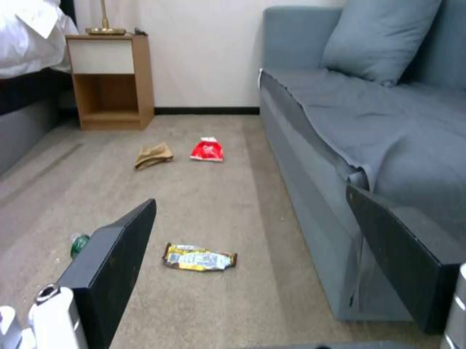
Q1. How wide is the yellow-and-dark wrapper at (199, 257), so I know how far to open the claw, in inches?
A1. 2.4in.

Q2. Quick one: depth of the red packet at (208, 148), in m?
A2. 1.203m.

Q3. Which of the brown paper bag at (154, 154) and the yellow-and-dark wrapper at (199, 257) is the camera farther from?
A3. The brown paper bag.

